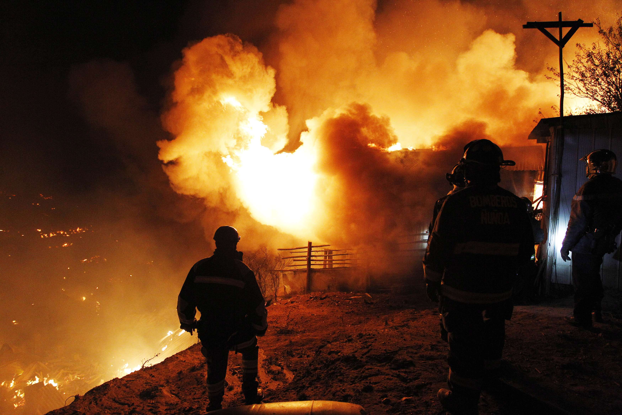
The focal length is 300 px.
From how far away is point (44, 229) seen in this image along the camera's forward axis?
31.4m

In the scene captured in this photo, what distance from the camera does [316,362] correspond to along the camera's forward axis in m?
4.17

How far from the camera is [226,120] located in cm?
1388

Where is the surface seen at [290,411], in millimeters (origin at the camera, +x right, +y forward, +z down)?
(-154, 2191, 1515)

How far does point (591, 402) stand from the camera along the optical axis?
2.36 metres

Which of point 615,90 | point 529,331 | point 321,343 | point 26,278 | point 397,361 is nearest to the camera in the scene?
point 397,361

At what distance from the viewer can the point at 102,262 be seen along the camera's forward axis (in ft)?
110

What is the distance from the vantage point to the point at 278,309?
8.74 meters

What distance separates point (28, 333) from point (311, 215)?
30.7m

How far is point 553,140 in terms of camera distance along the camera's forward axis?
6668 millimetres

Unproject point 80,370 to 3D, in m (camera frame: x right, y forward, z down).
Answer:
(-21.15, 27.06, 14.93)

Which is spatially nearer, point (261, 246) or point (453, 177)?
point (453, 177)

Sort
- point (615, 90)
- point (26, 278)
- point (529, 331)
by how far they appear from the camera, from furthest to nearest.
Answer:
point (26, 278), point (615, 90), point (529, 331)

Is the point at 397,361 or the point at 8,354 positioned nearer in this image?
the point at 397,361

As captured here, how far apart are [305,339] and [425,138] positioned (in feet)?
43.2

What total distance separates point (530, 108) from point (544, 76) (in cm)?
158

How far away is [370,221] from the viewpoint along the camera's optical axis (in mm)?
12125

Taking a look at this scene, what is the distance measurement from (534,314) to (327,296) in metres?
5.58

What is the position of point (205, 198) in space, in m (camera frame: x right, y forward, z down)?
(-8.75, 24.44, -0.71)

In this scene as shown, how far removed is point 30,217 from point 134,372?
3611 cm

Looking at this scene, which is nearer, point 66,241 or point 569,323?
point 569,323

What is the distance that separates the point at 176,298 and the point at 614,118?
39.6m

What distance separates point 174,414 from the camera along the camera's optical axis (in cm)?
402
